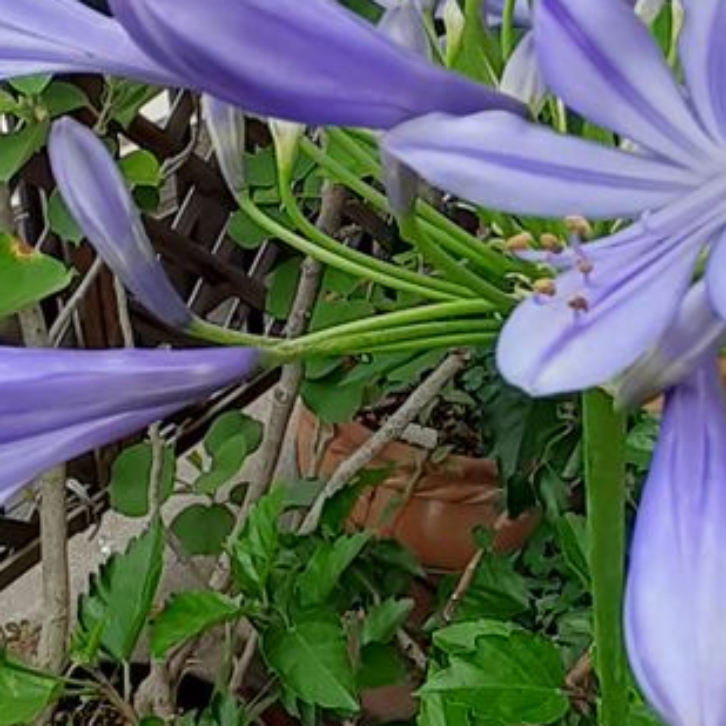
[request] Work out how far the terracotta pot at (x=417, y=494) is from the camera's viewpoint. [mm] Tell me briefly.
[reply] Roughly 896 millimetres.
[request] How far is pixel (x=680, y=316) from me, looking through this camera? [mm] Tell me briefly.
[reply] Pixel (x=680, y=316) sits about 282 millimetres away.
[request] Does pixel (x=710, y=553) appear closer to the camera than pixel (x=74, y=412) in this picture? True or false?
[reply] true
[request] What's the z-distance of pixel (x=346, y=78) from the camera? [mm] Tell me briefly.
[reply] The depth is 297 millimetres.
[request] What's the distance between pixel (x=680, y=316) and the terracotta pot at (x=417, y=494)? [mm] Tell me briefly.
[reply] Approximately 631 millimetres.
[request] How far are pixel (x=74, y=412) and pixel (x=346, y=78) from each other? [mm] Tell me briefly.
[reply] Straight line: 95 millimetres.
